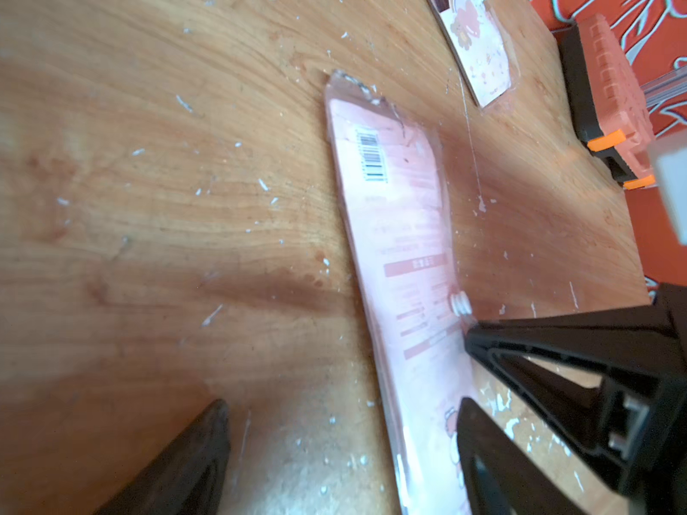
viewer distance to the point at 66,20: 88mm.
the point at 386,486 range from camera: 131mm.
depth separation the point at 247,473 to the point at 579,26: 353mm.
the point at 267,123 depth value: 127mm.
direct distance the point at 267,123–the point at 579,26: 596mm.
